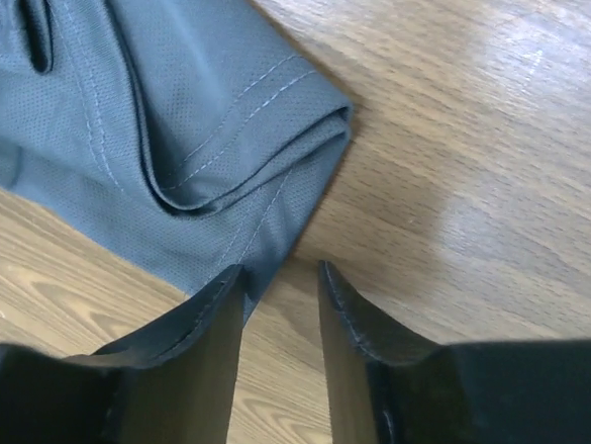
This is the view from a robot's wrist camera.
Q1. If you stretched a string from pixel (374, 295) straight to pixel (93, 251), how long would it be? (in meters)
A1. approx 0.128 meters

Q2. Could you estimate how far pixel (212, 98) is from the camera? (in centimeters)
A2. Its depth is about 12.5 centimeters.

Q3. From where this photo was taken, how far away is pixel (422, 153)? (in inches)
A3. Estimated at 4.8 inches.

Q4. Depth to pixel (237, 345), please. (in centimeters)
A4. 13.4 centimeters from the camera.

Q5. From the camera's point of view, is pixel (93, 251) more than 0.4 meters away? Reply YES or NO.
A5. NO

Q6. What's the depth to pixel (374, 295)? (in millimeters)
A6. Around 150 millimeters.

